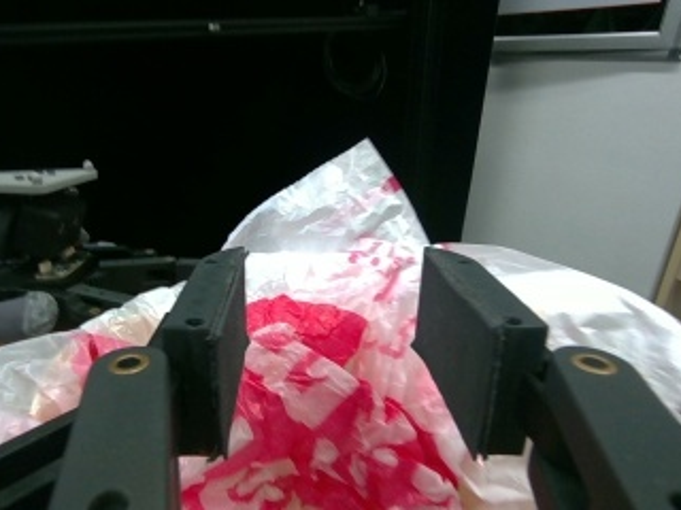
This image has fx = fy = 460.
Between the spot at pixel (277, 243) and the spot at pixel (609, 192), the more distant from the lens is the spot at pixel (609, 192).
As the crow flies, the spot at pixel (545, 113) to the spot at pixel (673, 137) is 0.36 m.
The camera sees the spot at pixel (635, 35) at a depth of 1.28 m.
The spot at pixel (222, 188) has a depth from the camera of 1.42 m.
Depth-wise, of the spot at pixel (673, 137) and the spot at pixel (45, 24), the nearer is the spot at pixel (45, 24).
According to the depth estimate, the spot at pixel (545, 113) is 1.53 m from the camera.
